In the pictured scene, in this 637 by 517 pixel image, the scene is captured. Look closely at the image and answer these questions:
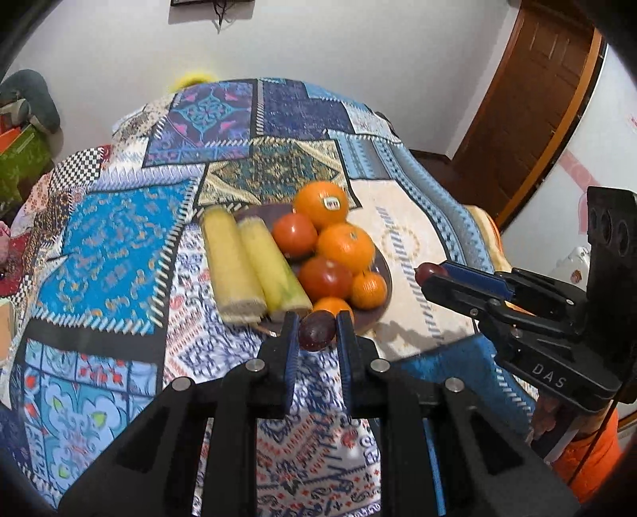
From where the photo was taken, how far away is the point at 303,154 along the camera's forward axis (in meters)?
0.401

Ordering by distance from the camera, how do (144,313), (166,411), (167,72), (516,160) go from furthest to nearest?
(516,160) > (167,72) > (144,313) > (166,411)

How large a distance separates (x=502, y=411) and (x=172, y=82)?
5.161 ft

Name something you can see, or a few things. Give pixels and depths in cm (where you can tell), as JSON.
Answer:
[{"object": "patchwork cloth", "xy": [116, 247], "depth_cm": 21.4}, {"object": "dark purple fruit", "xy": [317, 331], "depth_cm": 11.8}, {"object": "wooden door", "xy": [529, 107]}]

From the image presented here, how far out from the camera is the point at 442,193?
1.276 ft

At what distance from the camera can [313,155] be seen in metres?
0.414

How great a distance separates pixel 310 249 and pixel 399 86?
1.662m

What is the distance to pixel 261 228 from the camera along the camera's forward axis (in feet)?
0.767

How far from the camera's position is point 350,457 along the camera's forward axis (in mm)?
139

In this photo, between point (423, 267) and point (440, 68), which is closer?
point (423, 267)

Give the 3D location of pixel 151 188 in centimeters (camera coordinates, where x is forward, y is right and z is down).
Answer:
(31.5, -27.1, -10.9)

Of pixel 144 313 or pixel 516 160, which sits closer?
pixel 144 313

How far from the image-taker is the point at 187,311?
19.6 cm

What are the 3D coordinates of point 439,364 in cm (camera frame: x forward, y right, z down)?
(21.6, 12.6, 11.2)

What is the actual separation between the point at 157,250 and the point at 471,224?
1.409 feet

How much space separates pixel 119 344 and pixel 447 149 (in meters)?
2.545

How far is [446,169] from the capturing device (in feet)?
6.394

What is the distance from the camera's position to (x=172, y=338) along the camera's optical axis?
0.176m
